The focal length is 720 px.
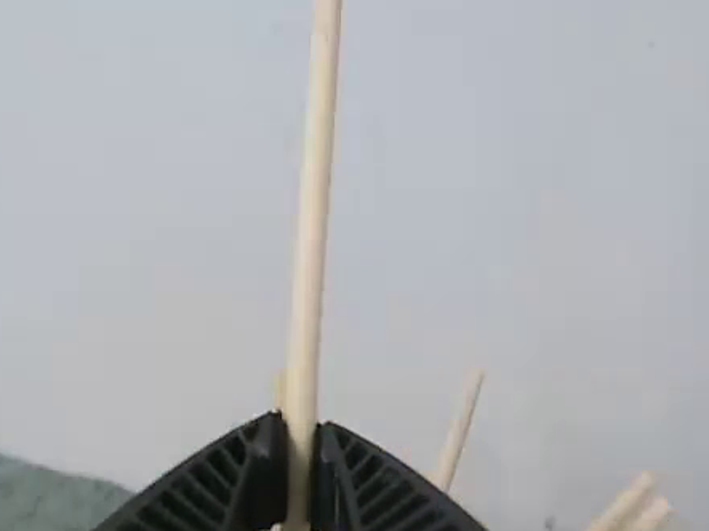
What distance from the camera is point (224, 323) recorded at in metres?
0.414

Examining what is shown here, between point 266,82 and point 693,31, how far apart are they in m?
0.187

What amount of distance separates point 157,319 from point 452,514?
1.169 feet

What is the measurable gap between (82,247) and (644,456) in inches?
13.01

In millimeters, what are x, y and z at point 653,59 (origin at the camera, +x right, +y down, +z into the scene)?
(119, -82, 292)

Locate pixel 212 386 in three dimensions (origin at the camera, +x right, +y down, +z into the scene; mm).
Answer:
(-86, 73, 433)

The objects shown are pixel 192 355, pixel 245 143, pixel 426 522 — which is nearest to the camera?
pixel 426 522

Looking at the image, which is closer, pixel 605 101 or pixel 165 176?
pixel 605 101

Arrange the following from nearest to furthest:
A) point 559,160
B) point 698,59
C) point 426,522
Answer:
1. point 426,522
2. point 698,59
3. point 559,160

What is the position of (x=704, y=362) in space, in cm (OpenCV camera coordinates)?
(15.6, 4.3, 32.3)

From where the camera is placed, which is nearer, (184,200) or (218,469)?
(218,469)

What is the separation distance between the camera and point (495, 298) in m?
0.349

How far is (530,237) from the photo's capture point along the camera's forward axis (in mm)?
334

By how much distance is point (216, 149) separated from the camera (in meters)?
0.377

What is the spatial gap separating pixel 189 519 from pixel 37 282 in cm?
39.9

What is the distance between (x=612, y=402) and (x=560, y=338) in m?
0.040

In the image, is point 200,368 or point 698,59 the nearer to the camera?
point 698,59

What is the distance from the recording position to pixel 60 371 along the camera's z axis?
47.3 centimetres

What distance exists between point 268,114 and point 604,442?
0.758ft

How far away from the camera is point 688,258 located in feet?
1.022

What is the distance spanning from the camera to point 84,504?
0.467m

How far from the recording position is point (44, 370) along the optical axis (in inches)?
18.82

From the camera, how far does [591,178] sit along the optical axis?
1.035 feet
